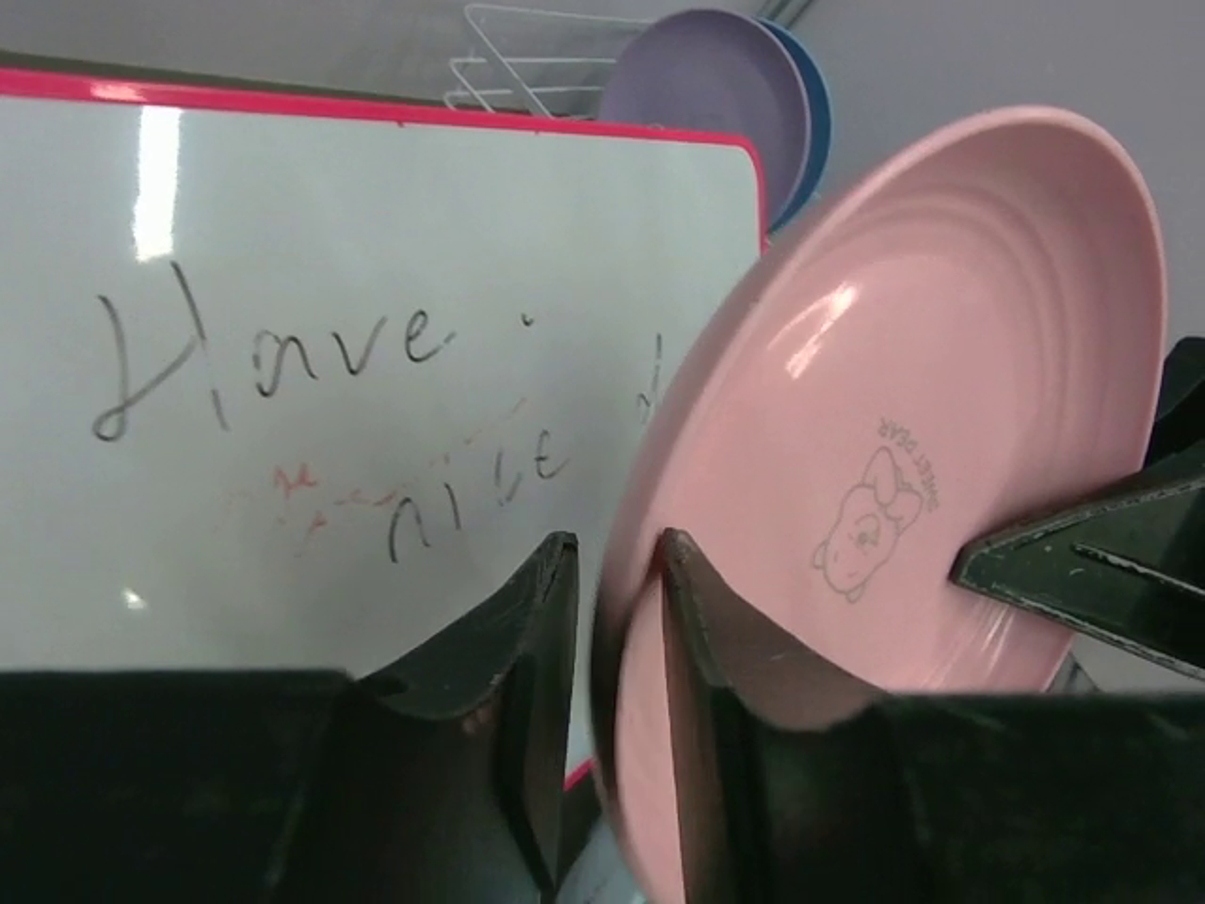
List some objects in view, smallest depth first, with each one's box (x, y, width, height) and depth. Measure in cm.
1. whiteboard: [0, 96, 761, 591]; 22.1 cm
2. blue plate: [759, 19, 73, 213]; 60.3 cm
3. purple plate: [597, 9, 213, 211]; 62.2 cm
4. white wire dish rack: [442, 0, 369, 119]; 64.9 cm

